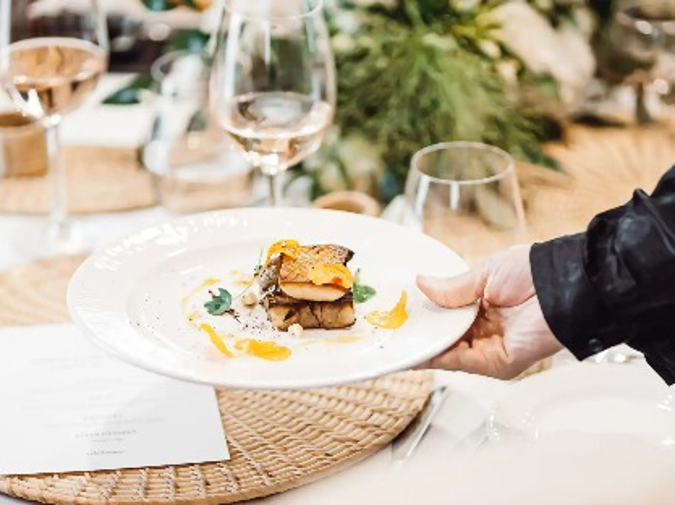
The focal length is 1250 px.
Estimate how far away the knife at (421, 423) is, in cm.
127.5
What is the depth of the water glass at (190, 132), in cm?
176.9
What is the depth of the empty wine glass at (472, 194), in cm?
135.4
